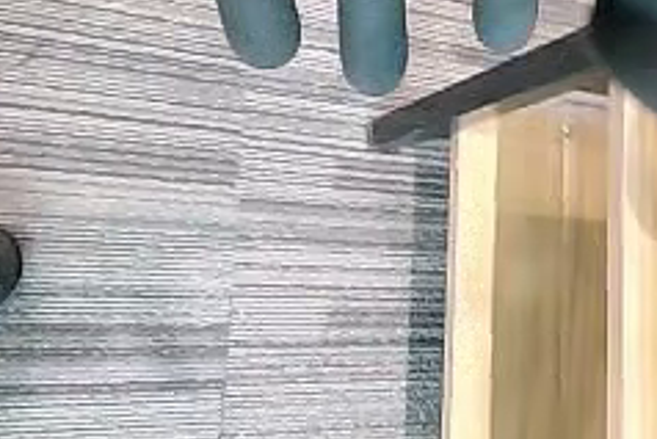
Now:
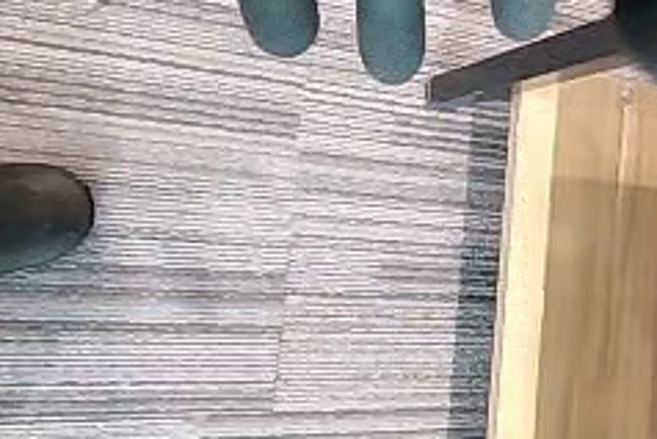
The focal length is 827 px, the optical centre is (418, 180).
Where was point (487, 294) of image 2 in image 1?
[436, 336]
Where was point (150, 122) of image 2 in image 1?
[81, 175]
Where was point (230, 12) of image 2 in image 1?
[162, 61]
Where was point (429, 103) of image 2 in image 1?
[370, 145]
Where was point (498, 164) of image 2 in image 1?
[441, 204]
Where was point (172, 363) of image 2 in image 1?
[110, 423]
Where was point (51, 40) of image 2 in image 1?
out of view
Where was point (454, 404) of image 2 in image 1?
out of view
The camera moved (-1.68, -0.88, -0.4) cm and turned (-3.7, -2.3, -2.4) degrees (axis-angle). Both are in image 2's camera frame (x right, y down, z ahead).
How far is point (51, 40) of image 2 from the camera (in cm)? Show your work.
Same point in image 1: out of view, so can't triangulate
Estimated depth: about 51.1 cm
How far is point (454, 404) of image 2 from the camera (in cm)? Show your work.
Same point in image 1: out of view, so can't triangulate
Estimated depth: about 63.1 cm
